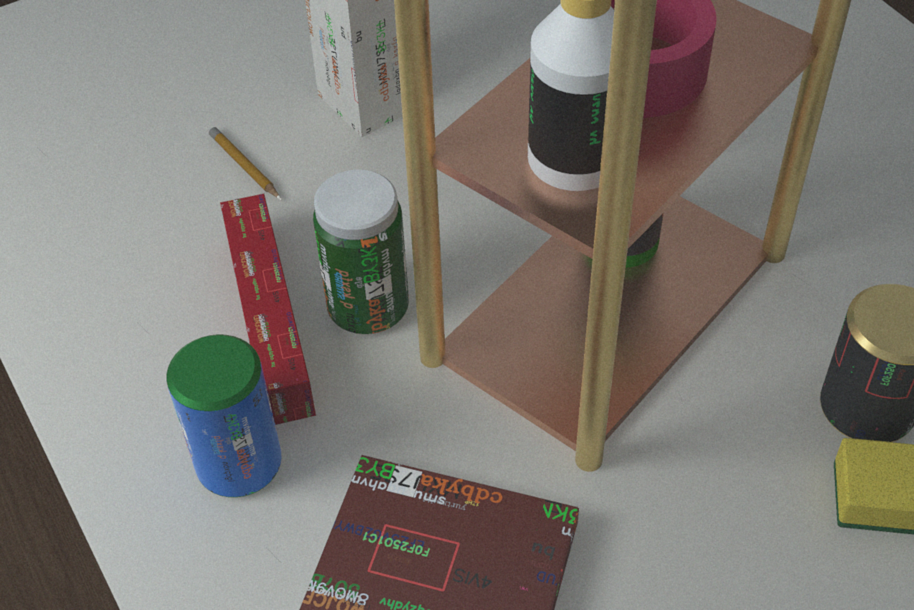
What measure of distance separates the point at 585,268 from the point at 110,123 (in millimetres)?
482

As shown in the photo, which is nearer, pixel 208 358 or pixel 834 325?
pixel 208 358

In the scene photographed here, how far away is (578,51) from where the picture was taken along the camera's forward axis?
2.558ft

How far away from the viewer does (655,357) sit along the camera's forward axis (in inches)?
41.34

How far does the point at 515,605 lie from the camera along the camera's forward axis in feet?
2.96

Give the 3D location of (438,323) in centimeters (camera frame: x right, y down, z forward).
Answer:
(-1.4, 1.5, 102.0)

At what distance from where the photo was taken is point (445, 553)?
930mm

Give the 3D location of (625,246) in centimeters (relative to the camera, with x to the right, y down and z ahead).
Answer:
(10.3, -3.6, 80.2)

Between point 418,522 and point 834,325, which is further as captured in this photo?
point 834,325

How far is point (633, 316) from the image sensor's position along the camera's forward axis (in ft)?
3.53

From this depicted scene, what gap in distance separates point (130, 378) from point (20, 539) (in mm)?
854

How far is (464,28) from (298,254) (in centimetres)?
33.5

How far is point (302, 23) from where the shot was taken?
1.34 m

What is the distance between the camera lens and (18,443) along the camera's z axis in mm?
1900

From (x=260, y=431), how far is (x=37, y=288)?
303 mm

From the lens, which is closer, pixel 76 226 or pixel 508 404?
pixel 508 404

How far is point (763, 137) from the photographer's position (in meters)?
1.22
